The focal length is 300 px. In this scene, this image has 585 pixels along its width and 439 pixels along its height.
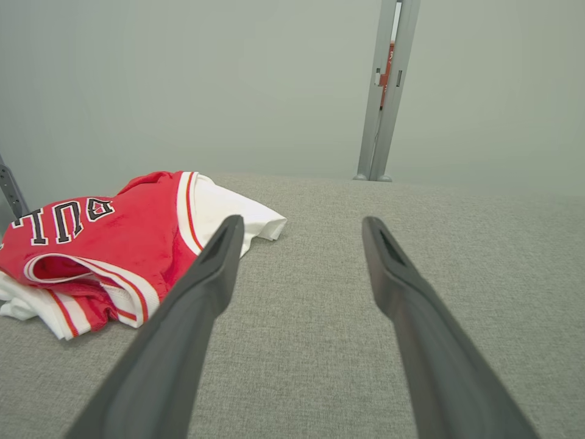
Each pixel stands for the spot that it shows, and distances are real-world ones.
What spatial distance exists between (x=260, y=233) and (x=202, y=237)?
5.9 cm

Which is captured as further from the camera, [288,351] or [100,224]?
[100,224]

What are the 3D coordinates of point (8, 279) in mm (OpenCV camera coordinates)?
(-234, 50, 238)

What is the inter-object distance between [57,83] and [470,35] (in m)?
0.95

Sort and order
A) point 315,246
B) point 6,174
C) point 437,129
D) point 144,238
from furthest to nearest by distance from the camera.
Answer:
point 6,174
point 437,129
point 315,246
point 144,238

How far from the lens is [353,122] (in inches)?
28.34

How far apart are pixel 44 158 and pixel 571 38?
4.300 ft

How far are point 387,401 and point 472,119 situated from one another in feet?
2.40

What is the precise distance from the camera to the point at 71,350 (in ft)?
0.69

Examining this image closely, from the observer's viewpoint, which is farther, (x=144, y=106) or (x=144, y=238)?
(x=144, y=106)

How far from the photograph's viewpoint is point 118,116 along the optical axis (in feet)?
2.37

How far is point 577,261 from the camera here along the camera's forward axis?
294 mm

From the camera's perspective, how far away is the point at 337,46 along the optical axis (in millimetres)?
632

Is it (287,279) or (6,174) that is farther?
(6,174)

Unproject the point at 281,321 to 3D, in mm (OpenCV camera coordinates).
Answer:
(-8, 78, 232)

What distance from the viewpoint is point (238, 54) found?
64.6cm

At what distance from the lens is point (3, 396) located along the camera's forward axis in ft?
0.61

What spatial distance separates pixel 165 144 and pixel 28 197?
47.0 cm

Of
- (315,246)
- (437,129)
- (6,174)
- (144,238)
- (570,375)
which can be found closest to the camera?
(570,375)

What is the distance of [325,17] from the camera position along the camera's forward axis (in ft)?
1.98

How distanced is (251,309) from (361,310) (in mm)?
88

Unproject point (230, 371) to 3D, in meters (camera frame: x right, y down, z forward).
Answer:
(-0.042, 0.101, 0.201)

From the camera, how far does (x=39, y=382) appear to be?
0.19 m
